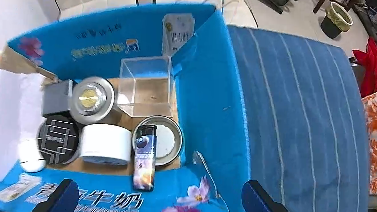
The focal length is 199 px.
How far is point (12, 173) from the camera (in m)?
0.246
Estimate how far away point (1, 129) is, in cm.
23.1
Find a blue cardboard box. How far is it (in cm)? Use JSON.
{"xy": [208, 86], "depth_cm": 22.7}
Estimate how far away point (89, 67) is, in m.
0.305
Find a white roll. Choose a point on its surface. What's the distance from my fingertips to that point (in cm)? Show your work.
Where the fingertips would meet: pixel (162, 178), depth ≈ 12.9 cm
White roll: pixel (104, 144), depth ≈ 23.2 cm
Ahead = object depth - fingertip depth = 23.2 - 12.9 = 10.3 cm
Right of the fingertips ≈ -6.9 cm
Down from the fingertips ≈ -1.1 cm
Total distance = √(ahead² + right² + down²) = √(10.3² + (-6.9)² + (-1.1)²) = 12.4 cm
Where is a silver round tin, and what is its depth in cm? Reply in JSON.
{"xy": [92, 99], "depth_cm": 25.8}
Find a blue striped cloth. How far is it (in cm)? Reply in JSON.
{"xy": [295, 115], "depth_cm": 27.5}
